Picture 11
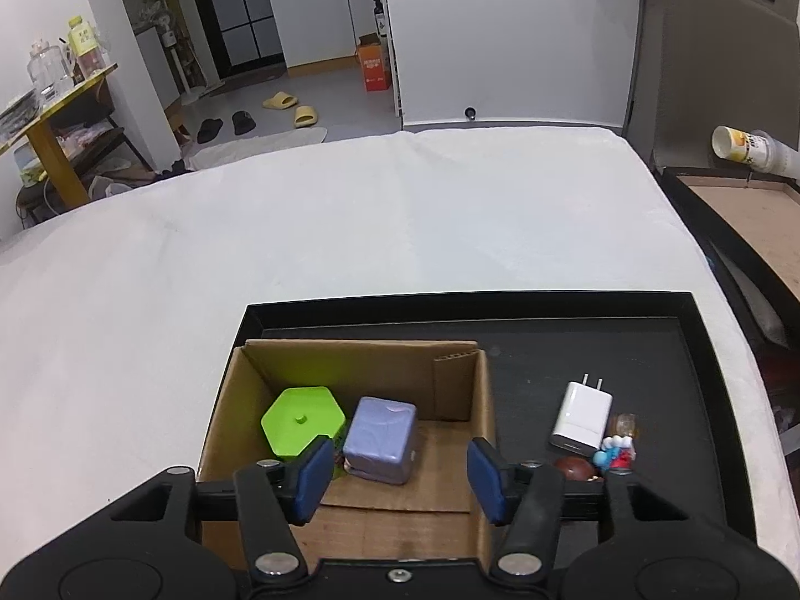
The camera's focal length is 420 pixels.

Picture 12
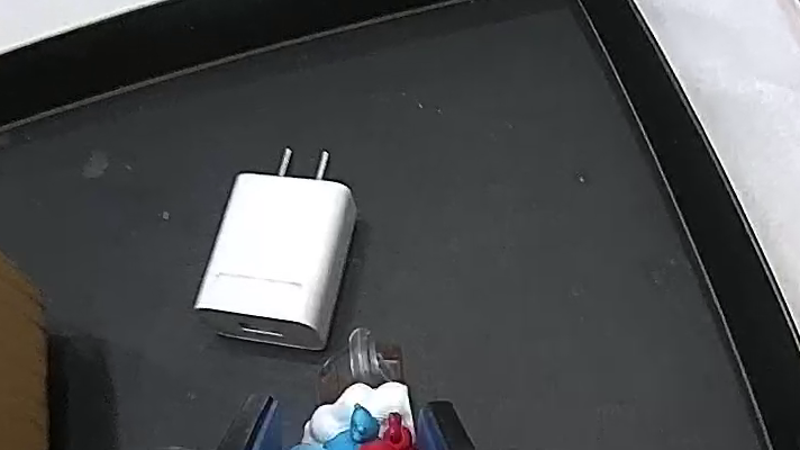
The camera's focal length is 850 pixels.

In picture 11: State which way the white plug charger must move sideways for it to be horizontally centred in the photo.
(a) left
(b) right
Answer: (a)
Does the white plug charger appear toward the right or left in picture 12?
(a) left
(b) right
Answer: (a)
